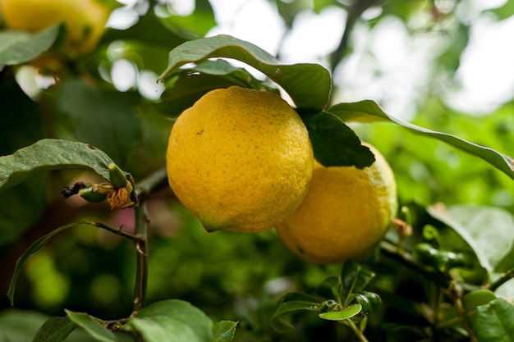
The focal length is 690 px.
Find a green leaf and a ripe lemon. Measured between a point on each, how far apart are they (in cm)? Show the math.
Green leaf: at (284, 75), depth ≈ 33.5 cm
Ripe lemon: at (239, 160), depth ≈ 32.2 cm
Difference in the image plane ≈ 4.6 cm
Depth difference = 33.5 − 32.2 = 1.3 cm
Distance = √(difference in the image plane² + depth difference²) = √(4.6² + 1.3²) = 4.8 cm
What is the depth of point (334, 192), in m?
0.379
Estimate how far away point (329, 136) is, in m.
0.362
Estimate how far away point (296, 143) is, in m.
0.337
